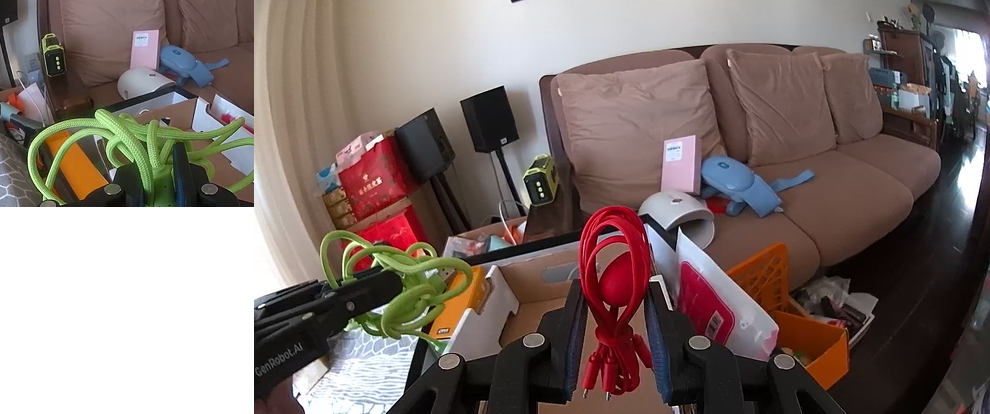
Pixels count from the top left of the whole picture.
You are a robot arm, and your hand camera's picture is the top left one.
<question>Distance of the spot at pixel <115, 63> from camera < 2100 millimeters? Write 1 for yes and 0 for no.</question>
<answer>1</answer>
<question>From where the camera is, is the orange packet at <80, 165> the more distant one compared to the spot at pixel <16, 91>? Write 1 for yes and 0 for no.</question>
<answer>0</answer>
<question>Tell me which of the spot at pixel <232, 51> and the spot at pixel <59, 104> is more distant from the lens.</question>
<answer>The spot at pixel <232, 51>.</answer>
